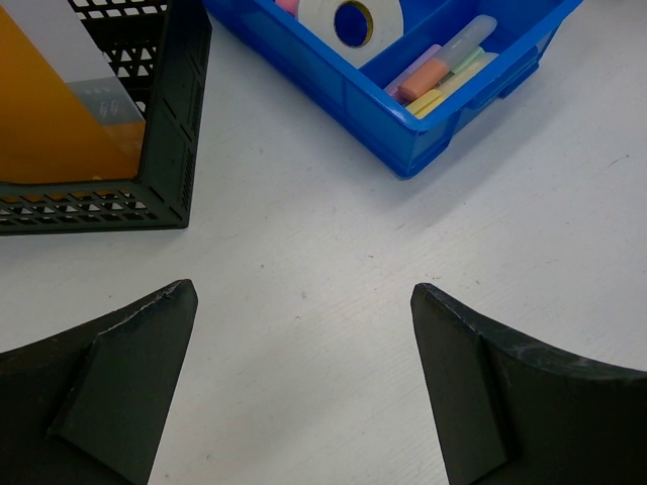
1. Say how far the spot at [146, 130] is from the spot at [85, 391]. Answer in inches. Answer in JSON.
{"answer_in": 10.0}
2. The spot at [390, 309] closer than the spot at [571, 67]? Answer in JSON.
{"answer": true}
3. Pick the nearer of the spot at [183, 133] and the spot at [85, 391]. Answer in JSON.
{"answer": "spot at [85, 391]"}
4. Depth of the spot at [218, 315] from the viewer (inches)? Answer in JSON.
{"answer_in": 13.2}
